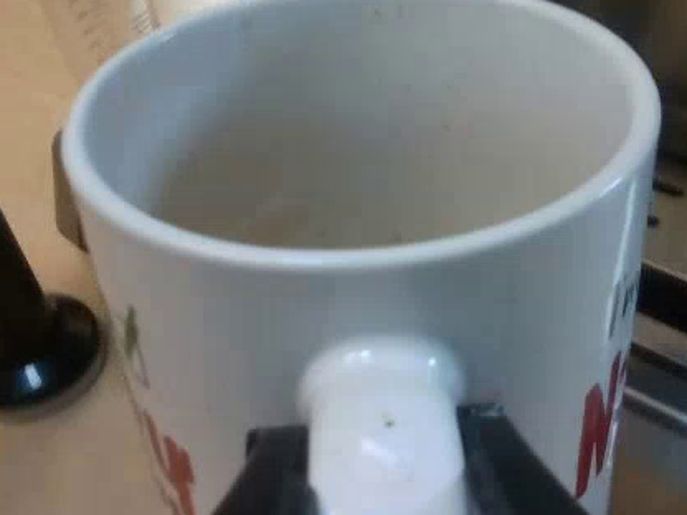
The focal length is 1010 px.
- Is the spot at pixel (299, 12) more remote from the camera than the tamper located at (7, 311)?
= nope
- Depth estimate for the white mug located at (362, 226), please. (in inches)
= 7.6
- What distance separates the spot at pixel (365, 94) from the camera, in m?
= 0.180
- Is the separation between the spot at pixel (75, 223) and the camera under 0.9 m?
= yep
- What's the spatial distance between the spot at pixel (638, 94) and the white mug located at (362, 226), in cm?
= 6.6
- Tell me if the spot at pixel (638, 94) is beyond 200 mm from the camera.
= nope
